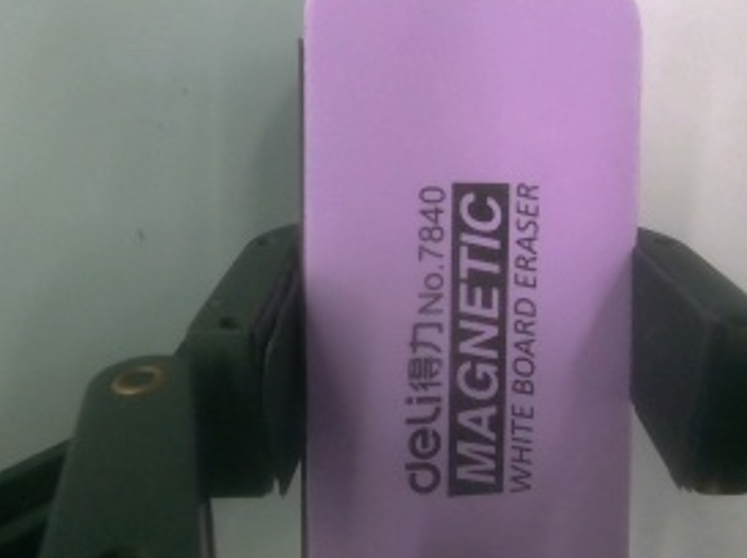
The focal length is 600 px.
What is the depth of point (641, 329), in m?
0.079
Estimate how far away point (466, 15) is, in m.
0.078
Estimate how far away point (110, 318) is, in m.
0.201
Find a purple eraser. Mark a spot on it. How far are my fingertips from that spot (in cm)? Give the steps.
Where the fingertips would meet: pixel (453, 272), depth ≈ 11.4 cm
Purple eraser: pixel (472, 61), depth ≈ 7.8 cm
Ahead = object depth - fingertip depth = 7.8 - 11.4 = -3.6 cm
Right of the fingertips ≈ 0.0 cm
Down from the fingertips ≈ -3.0 cm
Straight-line distance = sqrt(ahead^2 + right^2 + down^2) = sqrt((-3.6)^2 + 0.0^2 + (-3.0)^2) = 4.7 cm
